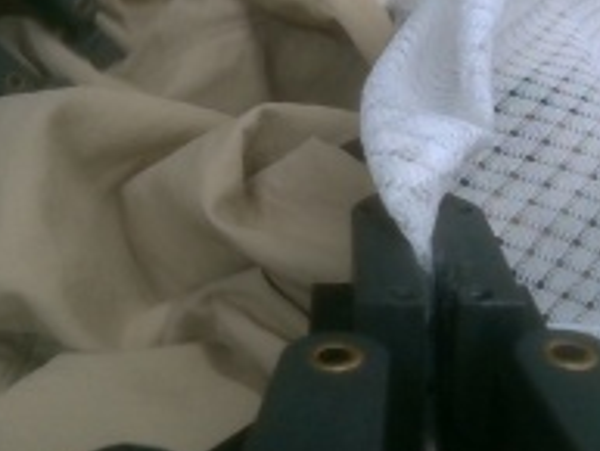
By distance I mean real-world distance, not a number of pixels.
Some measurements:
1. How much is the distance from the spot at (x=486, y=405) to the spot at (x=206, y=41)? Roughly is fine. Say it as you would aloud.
nineteen centimetres
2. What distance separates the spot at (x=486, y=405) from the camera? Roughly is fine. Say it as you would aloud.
eight centimetres
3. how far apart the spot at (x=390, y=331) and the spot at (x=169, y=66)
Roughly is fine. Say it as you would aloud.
eighteen centimetres
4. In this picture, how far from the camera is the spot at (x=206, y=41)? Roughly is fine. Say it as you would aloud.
twenty-four centimetres
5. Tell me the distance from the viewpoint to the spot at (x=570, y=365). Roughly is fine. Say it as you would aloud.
seven centimetres
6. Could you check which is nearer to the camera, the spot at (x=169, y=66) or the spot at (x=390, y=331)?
the spot at (x=390, y=331)
